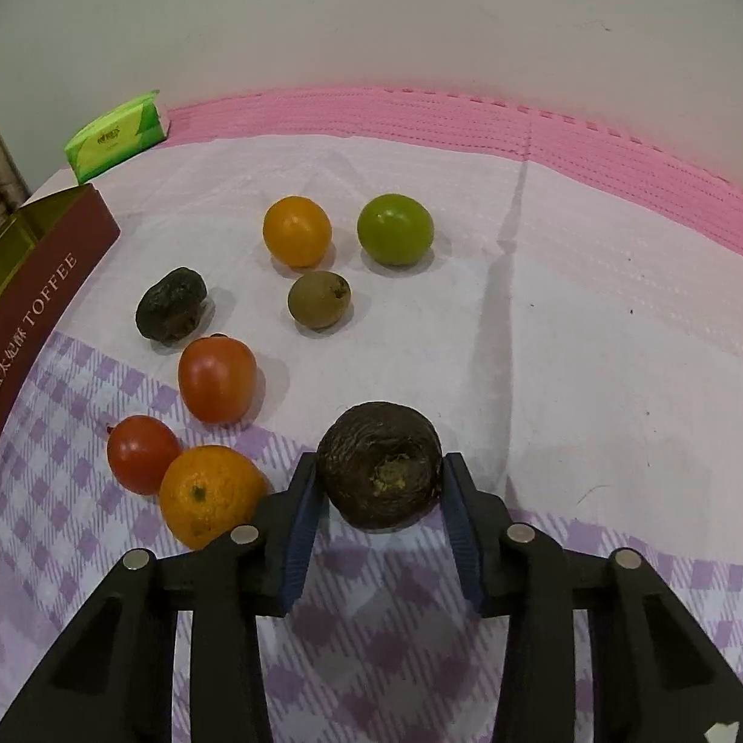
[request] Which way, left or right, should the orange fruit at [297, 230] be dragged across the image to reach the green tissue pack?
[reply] left
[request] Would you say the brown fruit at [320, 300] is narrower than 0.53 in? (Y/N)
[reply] N
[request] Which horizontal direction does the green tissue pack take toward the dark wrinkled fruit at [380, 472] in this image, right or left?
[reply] right
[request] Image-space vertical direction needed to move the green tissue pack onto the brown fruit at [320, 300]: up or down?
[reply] down
